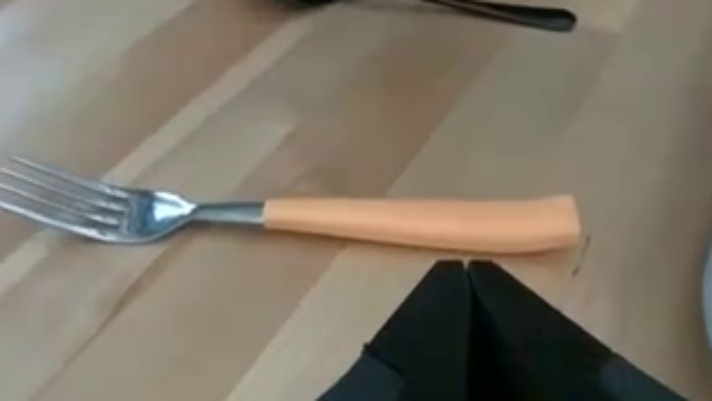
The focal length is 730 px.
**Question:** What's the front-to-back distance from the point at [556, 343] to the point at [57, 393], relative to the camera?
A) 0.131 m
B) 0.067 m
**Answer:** A

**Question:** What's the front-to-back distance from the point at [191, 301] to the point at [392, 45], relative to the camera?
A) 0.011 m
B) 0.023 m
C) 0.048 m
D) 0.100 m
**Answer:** D

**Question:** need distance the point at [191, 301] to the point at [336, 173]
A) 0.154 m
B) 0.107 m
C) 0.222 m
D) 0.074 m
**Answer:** D

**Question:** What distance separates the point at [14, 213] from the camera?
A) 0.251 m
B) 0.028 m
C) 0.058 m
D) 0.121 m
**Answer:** A

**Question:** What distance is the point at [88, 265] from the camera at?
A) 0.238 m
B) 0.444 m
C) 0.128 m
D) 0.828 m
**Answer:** A

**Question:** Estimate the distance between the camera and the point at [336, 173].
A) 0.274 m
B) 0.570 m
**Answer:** A

